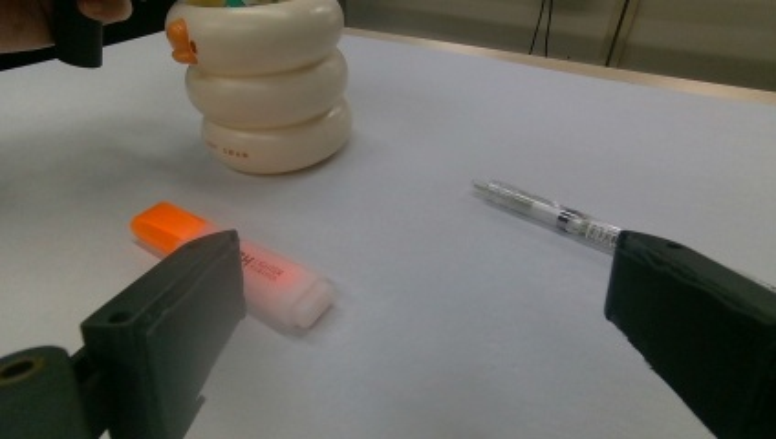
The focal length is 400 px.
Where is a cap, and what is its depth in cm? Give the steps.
Location: (165, 225)
Edge pixels: (142, 240), (189, 212)
Apparent size = √((189 − 142)² + (240 − 212)²) = 55 px
Real size ≈ 2.7 cm
Depth = focal length × real size ÷ apparent size = 400 × 2.7 ÷ 55 = 19.6 cm
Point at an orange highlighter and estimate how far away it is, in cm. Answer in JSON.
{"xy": [290, 293], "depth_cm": 16.3}
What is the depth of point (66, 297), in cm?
18.4
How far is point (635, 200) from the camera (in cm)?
22.6
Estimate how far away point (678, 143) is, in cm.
27.3
